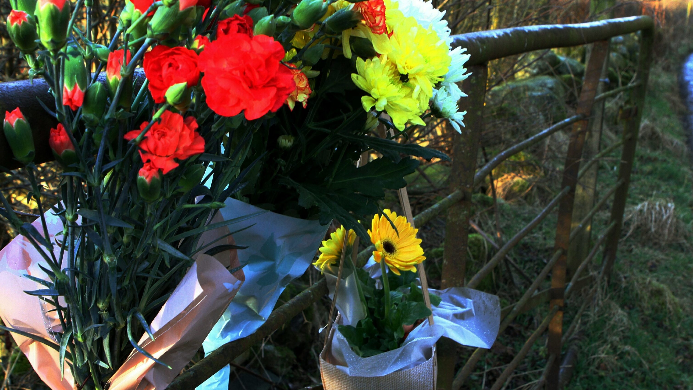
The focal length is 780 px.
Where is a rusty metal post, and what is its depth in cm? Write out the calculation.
Location: (627, 148)
Opposite edges: (606, 278), (649, 28)
Apparent size = sqrt((649 - 606)**2 + (278 - 28)**2) = 254 px
True size ~ 105.0 cm
Depth = focal length * true size / apparent size = 780 * 105.0 / 254 = 322.4 cm
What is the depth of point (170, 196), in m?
1.07
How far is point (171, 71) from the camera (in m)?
1.01
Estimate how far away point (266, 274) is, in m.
1.23
